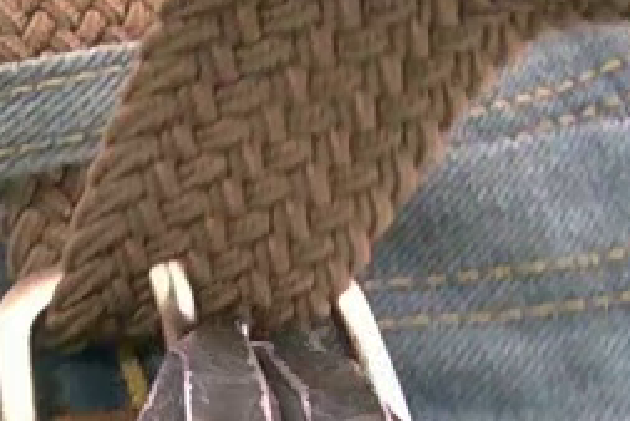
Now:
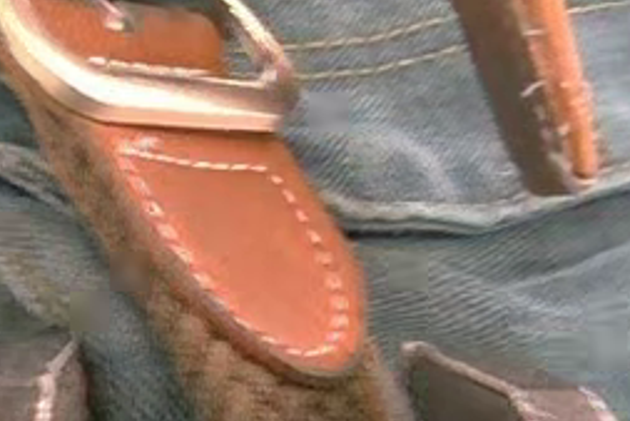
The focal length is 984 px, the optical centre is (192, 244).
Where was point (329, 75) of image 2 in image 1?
[554, 310]
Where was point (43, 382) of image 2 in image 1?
on the gripper
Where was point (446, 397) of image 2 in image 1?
on the gripper
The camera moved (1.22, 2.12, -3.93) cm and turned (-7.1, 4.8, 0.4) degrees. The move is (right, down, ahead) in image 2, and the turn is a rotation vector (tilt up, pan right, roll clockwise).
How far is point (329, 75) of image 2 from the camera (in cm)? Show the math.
Match in image 1: (554, 310)
Lens distortion: small
With the camera's turn undone = (554, 310) rotated by (7.1, -4.8, -0.4) degrees = (463, 186)
Shift in x = 463 - 329 = 134 px
Pixels from centre = 463 - 192 = 271 px
Depth = (focal length * move right - pixels from centre * move ahead) / shift = (984 * 1.22 - 271 * (-3.93)) / 134 = (1200.48 - (-1065.03)) / 134 = 2265.51 / 134 = 16.9 cm
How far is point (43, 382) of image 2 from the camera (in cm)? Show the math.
Match in image 1: it moves with the camera, so can't triangulate
Depth ~ 8.2 cm
